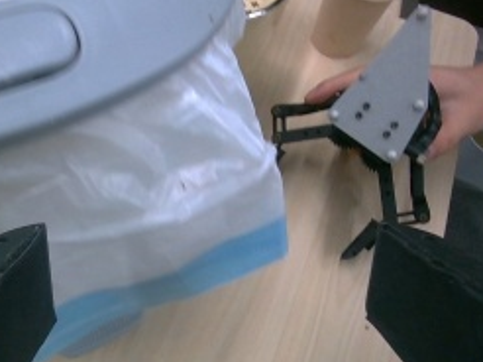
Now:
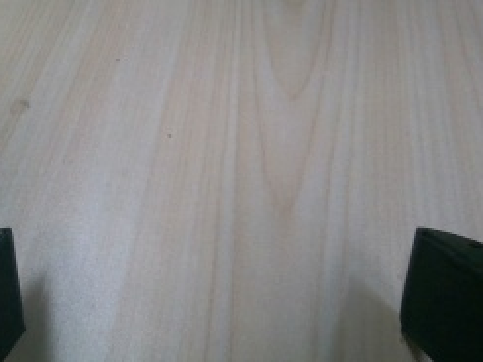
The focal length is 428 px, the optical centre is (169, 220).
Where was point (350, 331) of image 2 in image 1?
[351, 346]
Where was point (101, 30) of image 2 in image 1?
[289, 213]
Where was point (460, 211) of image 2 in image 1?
hidden
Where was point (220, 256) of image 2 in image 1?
[318, 313]
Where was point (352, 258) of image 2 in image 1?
[358, 325]
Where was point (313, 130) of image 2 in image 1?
[357, 277]
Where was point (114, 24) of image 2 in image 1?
[294, 211]
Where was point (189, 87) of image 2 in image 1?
[318, 248]
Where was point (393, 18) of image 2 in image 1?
hidden
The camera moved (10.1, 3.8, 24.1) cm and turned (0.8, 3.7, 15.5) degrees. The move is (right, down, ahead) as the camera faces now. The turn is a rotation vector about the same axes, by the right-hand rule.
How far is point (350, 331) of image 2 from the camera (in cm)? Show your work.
Match in image 1: (351, 346)
Lens distortion: small
Without the rotation = (351, 346) rotated by (-0.8, -3.7, -15.5) degrees = (347, 301)
Parallax in y = 301 − 331 = -30 px
Pixels from centre = 301 − 220 = 81 px
Depth = (focal length × move down − pixels from centre × move ahead) / parallax = (428 × 3.8 − 81 × 24.1) / (-30) = (1626.4 − 1952.1) / (-30) = -325.7 / (-30) = 10.9 cm
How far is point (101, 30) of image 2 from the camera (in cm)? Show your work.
Match in image 1: (289, 213)
Lens distortion: small
Without the rotation = (289, 213) rotated by (-0.8, -3.7, -15.5) degrees = (255, 191)
Parallax in y = 191 − 30 = 161 px
Pixels from centre = 191 − 220 = -29 px
Depth = (focal length × move down − pixels from centre × move ahead) / parallax = (428 × 3.8 − (-29) × 24.1) / 161 = (1626.4 − (-698.9)) / 161 = 2325.3 / 161 = 14.4 cm
